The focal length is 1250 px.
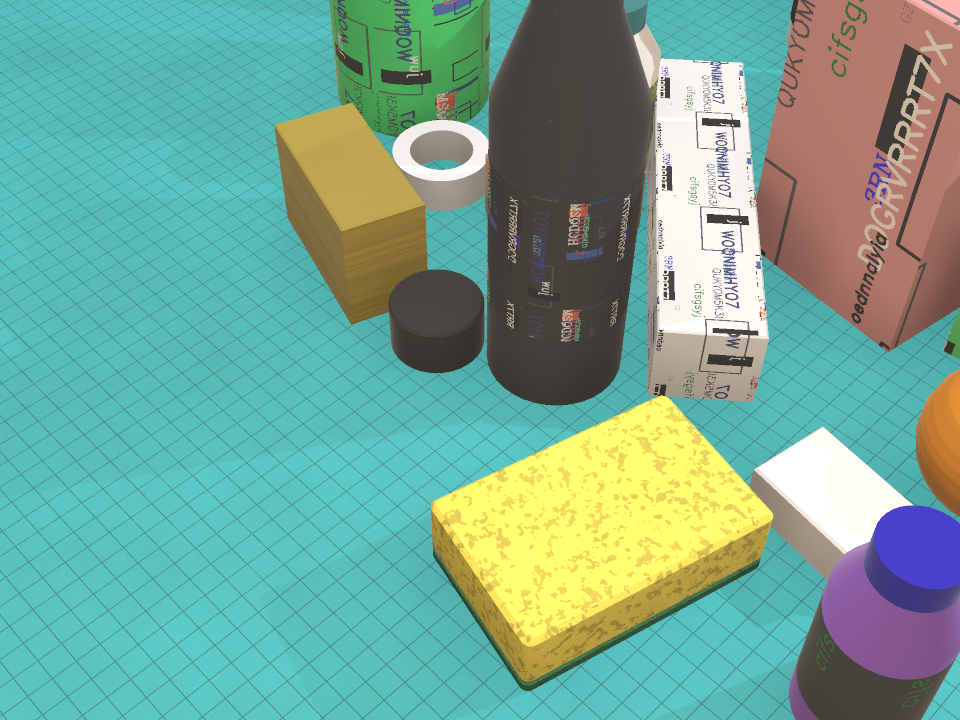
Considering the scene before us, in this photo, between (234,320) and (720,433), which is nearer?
(720,433)

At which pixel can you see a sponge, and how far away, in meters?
[597, 539], 0.450 meters

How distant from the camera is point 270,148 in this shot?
659mm

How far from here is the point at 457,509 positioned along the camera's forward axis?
18.07 inches

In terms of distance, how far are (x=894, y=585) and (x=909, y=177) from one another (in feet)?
0.658

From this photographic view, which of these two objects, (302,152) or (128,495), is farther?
(302,152)

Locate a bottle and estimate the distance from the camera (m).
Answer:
(884,623), 0.377 m

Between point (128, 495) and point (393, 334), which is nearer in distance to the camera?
point (128, 495)

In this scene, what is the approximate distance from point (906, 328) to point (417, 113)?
26.6cm

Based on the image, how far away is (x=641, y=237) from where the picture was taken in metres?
0.612

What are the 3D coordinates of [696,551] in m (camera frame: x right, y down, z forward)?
(0.078, 0.069, 0.447)

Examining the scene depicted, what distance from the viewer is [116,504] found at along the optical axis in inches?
19.79

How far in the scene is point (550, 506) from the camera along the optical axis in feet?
1.509

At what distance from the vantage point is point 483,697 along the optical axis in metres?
0.446

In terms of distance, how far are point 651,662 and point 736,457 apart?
0.343ft

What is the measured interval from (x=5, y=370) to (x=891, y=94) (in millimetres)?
392

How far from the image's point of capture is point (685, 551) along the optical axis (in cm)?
44.7

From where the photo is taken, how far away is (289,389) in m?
0.544

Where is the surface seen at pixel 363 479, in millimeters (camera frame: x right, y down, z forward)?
(-48, 49, 511)
